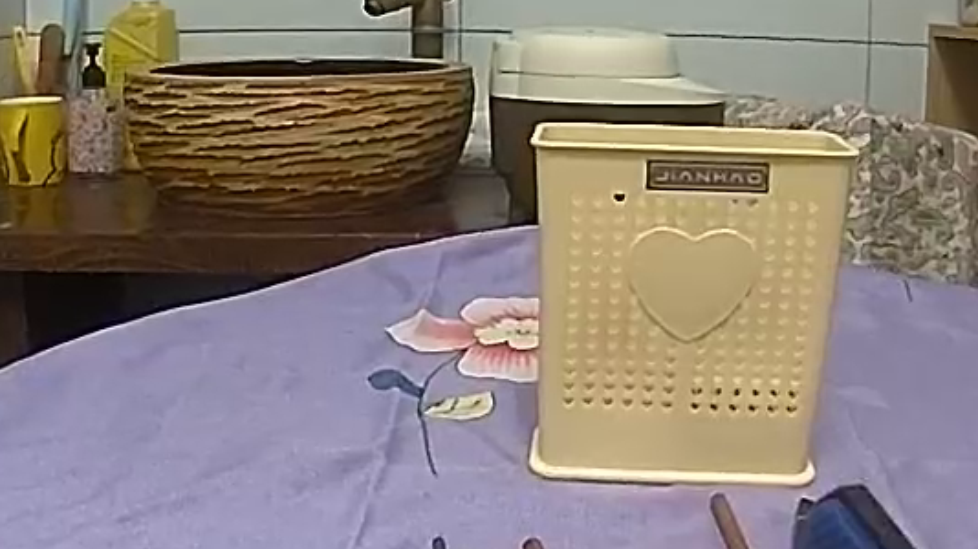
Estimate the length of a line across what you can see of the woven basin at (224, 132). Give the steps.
True size ≈ 14.6 cm
Edges: (299, 61), (299, 211)
Size in pixels = 211 − 61 = 150 px
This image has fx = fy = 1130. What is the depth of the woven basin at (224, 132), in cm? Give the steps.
Depth = focal length × true size / size in pixels = 1130 × 14.6 / 150 = 110.0 cm
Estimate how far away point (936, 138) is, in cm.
102.6
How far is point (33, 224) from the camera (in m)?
1.101
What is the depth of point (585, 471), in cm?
48.7
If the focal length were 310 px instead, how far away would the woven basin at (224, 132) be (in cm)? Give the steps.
Depth = focal length × true size / size in pixels = 310 × 14.6 / 150 = 30.2 cm
